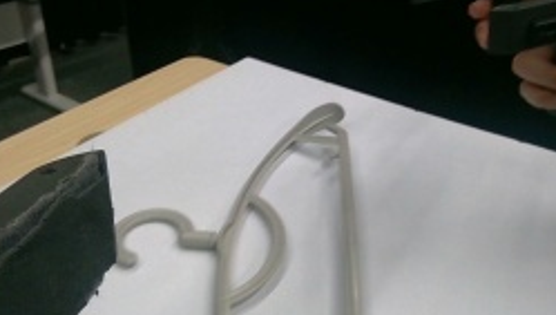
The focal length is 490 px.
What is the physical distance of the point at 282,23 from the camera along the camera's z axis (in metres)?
1.15

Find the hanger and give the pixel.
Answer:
(280, 237)

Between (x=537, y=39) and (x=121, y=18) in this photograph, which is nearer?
(x=537, y=39)

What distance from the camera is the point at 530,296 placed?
0.35m

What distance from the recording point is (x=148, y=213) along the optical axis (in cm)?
41.1

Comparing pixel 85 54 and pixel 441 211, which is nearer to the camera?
pixel 441 211

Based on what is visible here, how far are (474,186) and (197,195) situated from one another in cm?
26.4

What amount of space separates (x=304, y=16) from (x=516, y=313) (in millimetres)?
871

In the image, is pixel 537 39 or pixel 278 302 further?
pixel 278 302

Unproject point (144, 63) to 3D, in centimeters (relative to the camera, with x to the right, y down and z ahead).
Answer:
(-47.0, -33.2, 172.7)

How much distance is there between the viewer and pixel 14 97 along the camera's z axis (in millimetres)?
1984

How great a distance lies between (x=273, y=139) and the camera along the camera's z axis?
1.710ft

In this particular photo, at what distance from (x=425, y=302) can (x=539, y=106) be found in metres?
0.16

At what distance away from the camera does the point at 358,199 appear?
44.0cm

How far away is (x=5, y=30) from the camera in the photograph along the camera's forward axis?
1759 mm

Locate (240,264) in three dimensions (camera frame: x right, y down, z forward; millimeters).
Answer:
(-28, 81, 374)

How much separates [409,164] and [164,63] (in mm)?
1379

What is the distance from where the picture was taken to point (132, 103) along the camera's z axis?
607 millimetres
